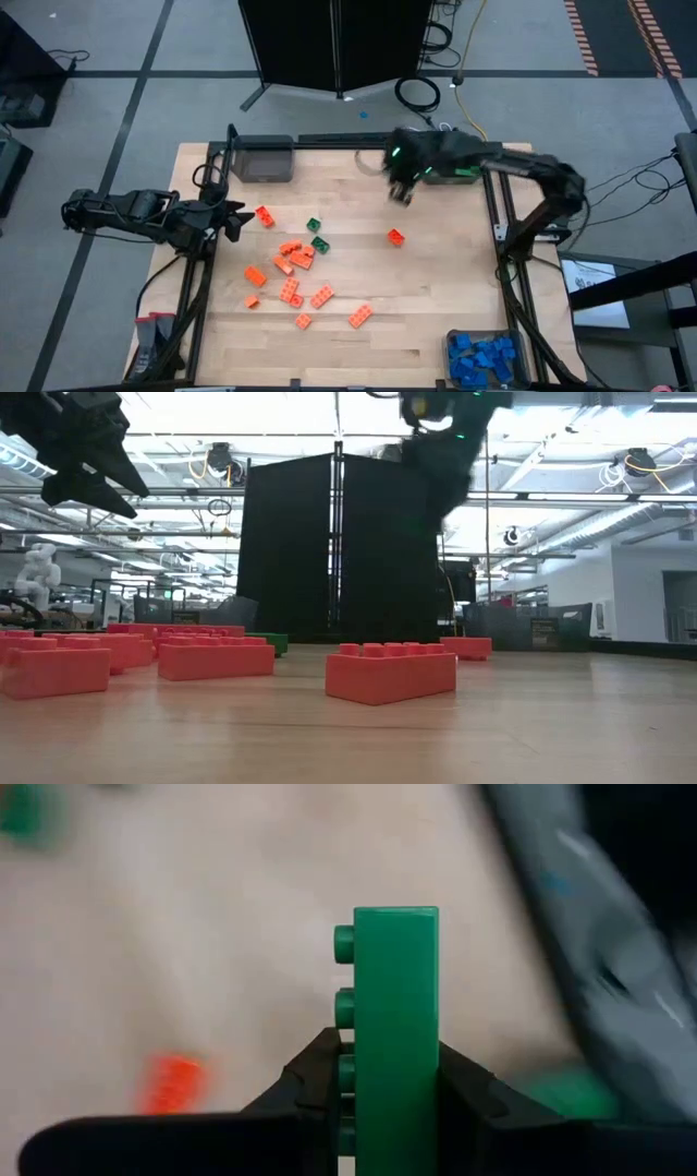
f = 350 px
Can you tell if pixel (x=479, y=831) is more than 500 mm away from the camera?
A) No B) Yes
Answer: A)
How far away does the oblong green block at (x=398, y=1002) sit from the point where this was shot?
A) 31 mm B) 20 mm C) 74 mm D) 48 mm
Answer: C)
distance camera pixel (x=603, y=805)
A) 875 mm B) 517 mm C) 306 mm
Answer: C)
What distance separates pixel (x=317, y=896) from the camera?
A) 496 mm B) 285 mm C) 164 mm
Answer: B)
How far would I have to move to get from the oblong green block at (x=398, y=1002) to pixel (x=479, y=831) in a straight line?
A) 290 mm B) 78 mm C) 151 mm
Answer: A)
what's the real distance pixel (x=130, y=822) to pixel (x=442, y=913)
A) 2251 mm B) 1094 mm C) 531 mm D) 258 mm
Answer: D)
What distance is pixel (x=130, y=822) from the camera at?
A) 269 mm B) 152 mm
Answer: A)
